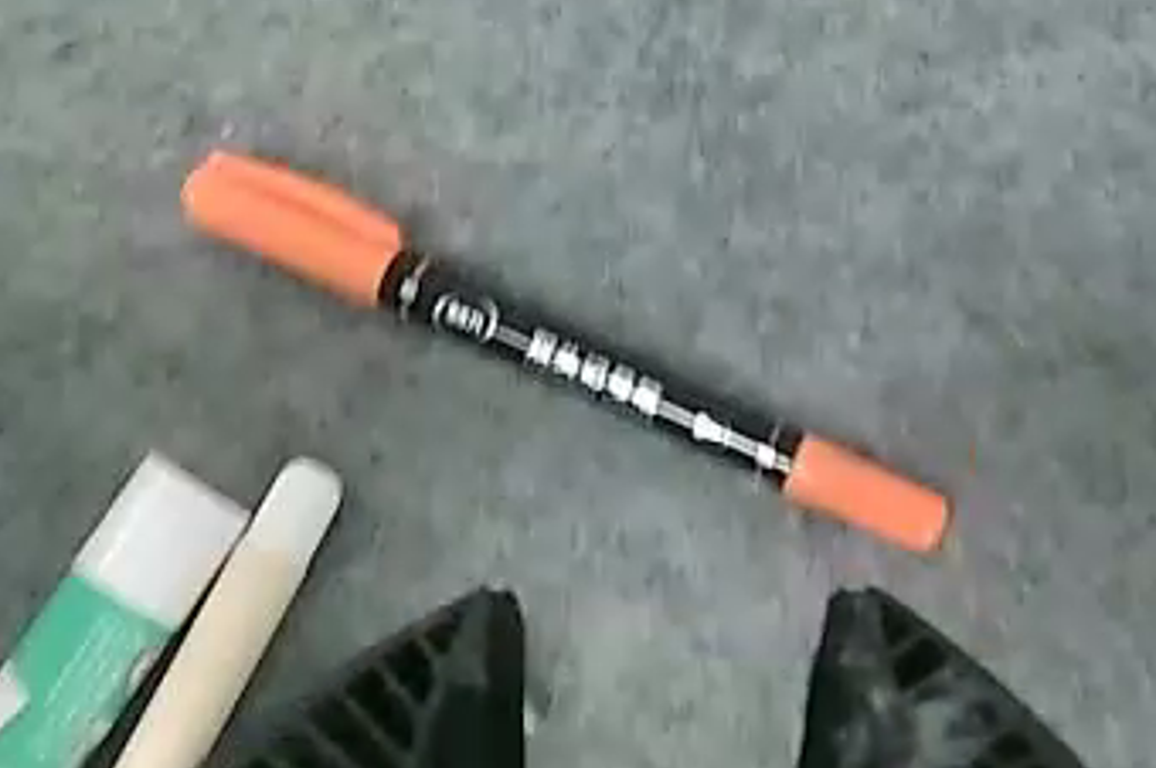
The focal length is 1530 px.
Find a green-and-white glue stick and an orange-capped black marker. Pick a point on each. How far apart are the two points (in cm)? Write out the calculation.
Green-and-white glue stick: pixel (42, 711), depth ~ 23.3 cm
Orange-capped black marker: pixel (552, 348), depth ~ 25.2 cm
Offset across the image ~ 9.4 cm
Depth offset = 25.2 - 23.3 = 1.9 cm
Distance = sqrt(offset across the image**2 + depth offset**2) = sqrt(9.4**2 + 1.9**2) = 9.6 cm
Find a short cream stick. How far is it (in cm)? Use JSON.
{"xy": [226, 637], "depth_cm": 24.1}
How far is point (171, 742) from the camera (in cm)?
23.9
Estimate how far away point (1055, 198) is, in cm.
26.0
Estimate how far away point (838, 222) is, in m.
0.263
